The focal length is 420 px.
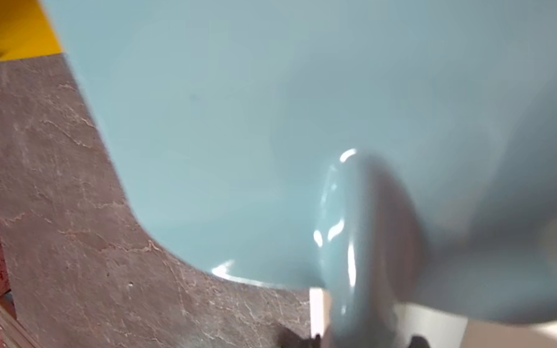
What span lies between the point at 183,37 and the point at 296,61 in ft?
0.047

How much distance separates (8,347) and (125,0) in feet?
2.534

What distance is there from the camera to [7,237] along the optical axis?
55.7 cm

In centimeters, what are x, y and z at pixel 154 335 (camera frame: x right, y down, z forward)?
(-9.8, 12.4, 39.5)

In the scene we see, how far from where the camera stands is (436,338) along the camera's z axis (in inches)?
6.52

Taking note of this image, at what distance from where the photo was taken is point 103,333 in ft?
1.523

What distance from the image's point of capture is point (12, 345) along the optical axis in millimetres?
687

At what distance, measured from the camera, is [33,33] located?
0.863ft

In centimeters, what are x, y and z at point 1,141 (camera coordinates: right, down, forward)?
(-26.8, -3.5, 48.0)

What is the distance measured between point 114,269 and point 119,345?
0.085 meters

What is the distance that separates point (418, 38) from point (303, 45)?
0.047 ft

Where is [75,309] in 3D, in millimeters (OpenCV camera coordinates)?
(-198, 125, 493)

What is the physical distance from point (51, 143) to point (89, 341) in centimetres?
20.2

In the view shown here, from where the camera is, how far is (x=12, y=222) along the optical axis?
53.1cm

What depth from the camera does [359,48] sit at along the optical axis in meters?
0.050

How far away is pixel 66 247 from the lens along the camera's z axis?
0.456 m

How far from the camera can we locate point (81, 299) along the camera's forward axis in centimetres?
47.2
